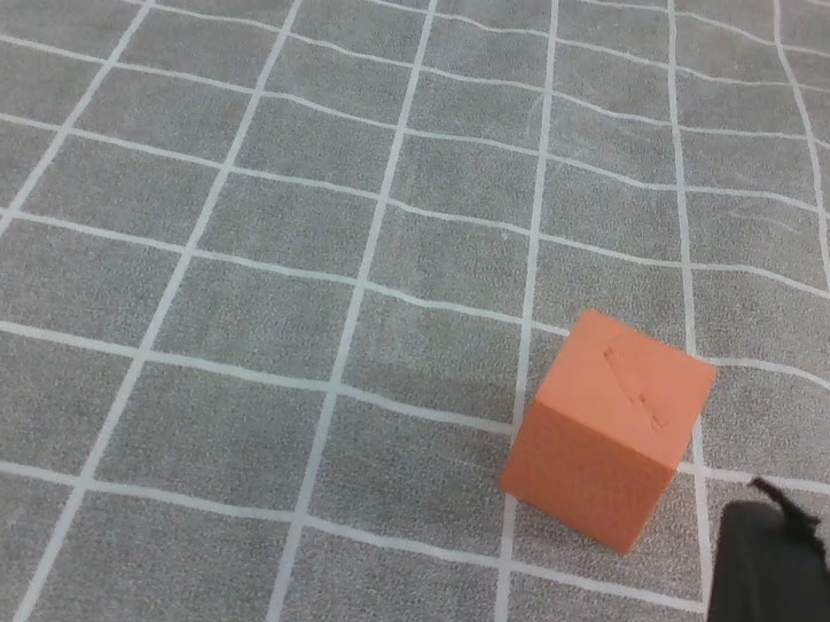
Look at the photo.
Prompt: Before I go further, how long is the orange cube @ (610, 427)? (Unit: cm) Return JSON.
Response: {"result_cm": 4.9}

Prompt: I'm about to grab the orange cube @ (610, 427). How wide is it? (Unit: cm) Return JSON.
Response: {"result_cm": 3.4}

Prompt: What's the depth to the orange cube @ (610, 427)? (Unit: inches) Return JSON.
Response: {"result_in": 8.9}

